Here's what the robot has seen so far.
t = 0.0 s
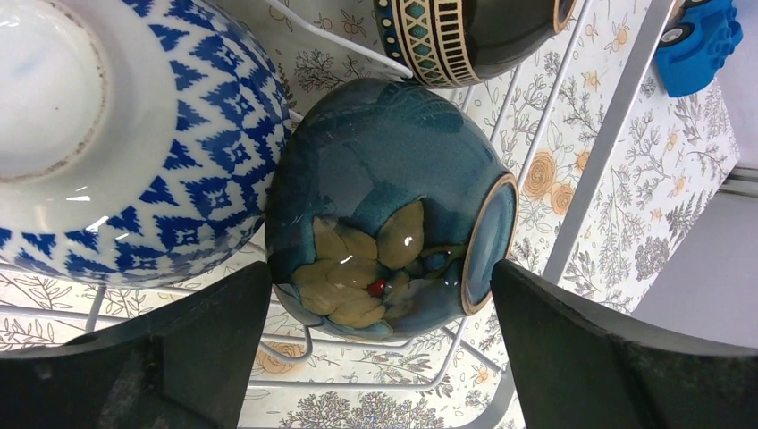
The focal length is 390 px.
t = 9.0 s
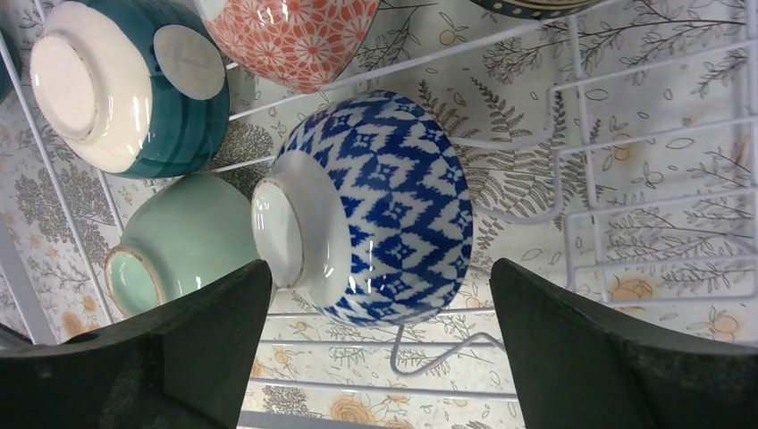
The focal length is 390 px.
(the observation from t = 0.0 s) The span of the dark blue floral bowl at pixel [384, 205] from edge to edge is 4 in.
